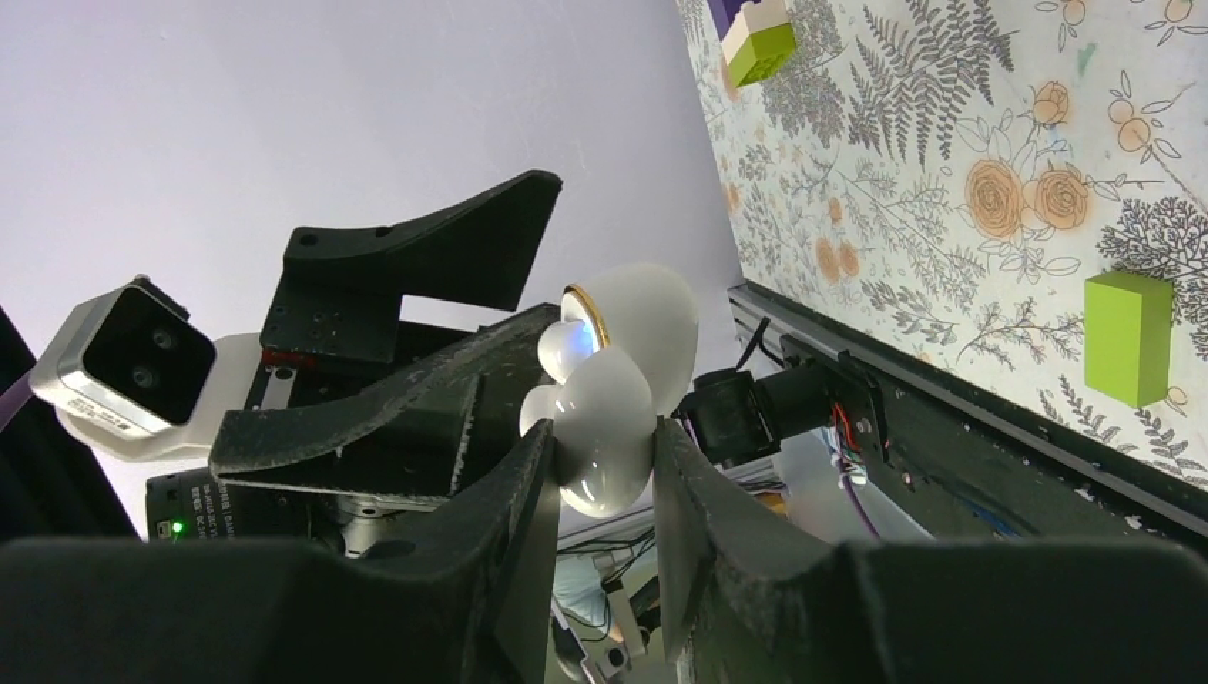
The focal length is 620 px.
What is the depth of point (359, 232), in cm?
26.4
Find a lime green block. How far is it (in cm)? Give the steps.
Location: (1130, 299)
Endpoints: (1129, 274), (1129, 405)
Apparent size = 405 - 274 = 131 px
True size ~ 5.3 cm
Depth = focal length * true size / apparent size = 620 * 5.3 / 131 = 25.1 cm
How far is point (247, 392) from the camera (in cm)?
24.2
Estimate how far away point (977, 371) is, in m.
0.360
